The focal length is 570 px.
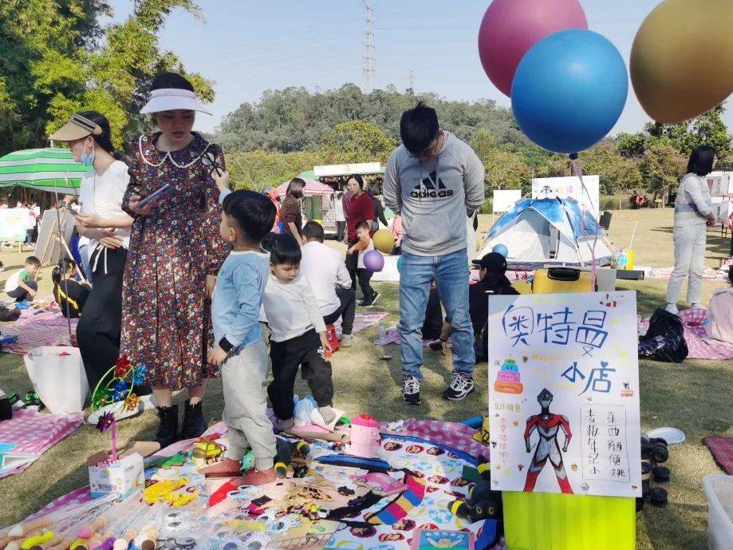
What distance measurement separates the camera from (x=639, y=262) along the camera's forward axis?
12.1 metres

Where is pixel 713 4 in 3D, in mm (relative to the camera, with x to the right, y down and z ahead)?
(1378, -1073, 2235)

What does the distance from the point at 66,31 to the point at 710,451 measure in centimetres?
2736

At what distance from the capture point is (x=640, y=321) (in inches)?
257

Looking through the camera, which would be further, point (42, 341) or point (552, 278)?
point (42, 341)

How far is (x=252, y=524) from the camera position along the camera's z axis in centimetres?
277

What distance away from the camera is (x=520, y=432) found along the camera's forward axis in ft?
8.14

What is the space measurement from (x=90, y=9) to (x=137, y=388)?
2721 centimetres

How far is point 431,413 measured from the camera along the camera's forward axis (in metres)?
4.15

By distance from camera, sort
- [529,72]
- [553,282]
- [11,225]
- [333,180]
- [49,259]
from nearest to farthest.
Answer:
[529,72] < [553,282] < [49,259] < [11,225] < [333,180]

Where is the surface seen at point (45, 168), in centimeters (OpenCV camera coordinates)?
(-451, -149, 810)

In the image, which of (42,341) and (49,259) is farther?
(49,259)

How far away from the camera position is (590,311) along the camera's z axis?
2445 mm

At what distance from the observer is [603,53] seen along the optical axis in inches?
88.0

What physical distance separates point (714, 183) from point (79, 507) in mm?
20950

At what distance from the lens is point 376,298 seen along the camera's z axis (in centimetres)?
861

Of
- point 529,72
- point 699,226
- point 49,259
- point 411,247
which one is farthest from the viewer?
point 49,259

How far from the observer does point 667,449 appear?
11.0ft

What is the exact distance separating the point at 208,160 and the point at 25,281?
7.37 meters

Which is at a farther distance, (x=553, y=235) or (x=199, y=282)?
(x=553, y=235)

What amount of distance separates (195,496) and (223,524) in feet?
1.07

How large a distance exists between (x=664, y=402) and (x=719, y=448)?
2.79 ft

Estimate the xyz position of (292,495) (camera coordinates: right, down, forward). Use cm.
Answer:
(-39, 116, 300)
